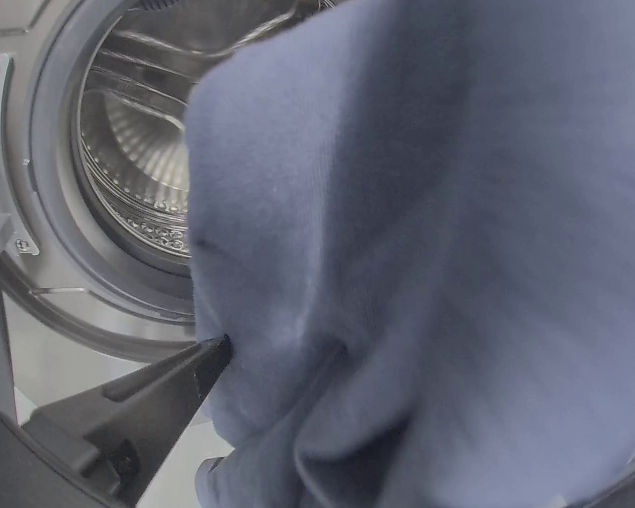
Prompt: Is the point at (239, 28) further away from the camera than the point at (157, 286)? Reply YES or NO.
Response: YES.

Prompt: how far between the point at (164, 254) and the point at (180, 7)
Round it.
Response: 35 centimeters.

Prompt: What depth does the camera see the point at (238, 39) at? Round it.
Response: 31 centimeters.

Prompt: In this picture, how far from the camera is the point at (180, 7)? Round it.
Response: 25 centimeters.

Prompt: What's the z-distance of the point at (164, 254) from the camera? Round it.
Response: 26 centimeters.

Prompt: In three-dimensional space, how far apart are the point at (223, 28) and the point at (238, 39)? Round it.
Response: 3 centimeters.

